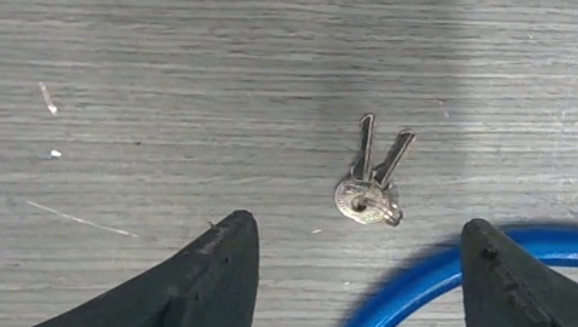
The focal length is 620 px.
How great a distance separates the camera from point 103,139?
0.204 meters

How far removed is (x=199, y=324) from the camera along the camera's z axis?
0.313ft

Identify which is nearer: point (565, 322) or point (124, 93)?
point (565, 322)

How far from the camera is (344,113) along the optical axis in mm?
196

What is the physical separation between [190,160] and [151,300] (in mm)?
115

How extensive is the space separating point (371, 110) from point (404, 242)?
47 millimetres

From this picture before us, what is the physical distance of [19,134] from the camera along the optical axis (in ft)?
0.676

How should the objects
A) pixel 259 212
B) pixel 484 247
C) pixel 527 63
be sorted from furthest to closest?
pixel 259 212 → pixel 527 63 → pixel 484 247

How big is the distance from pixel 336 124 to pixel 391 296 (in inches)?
2.44

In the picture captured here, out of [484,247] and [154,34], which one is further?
[154,34]

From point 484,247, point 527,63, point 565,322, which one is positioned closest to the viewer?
point 565,322

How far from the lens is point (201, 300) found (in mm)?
97

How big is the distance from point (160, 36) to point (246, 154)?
4.5 centimetres

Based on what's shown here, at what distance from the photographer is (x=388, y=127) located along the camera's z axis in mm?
196

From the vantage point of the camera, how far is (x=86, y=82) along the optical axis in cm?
19.9

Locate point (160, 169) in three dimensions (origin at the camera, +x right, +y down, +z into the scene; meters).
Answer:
(-0.041, 0.002, 0.206)

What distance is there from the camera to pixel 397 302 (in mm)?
207

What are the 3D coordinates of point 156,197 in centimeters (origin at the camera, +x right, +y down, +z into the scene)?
(-4.3, 1.1, 20.9)

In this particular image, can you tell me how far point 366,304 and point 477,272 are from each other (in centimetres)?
10.7

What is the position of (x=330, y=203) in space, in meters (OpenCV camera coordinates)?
(0.014, 0.013, 0.205)

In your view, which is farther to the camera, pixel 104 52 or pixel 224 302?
pixel 104 52

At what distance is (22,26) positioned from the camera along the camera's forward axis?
196 mm

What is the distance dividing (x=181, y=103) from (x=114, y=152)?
27 millimetres
